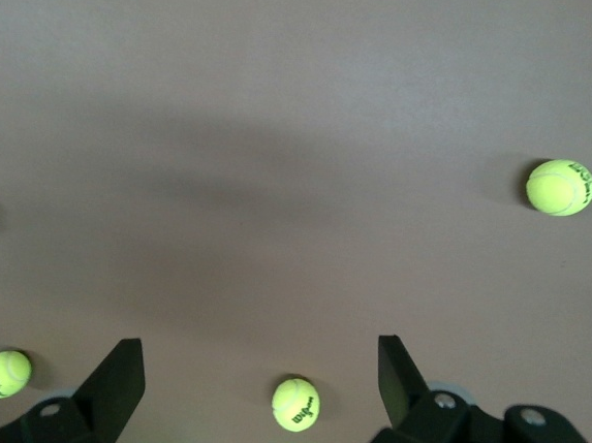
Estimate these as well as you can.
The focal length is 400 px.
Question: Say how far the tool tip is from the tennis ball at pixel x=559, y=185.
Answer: 43.3 centimeters.

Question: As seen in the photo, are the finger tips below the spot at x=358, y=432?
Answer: No.

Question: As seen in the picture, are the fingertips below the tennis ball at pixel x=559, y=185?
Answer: Yes.

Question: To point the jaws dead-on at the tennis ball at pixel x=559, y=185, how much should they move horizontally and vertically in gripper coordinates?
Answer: Right: 32.1 centimeters and up: 3.9 centimeters.

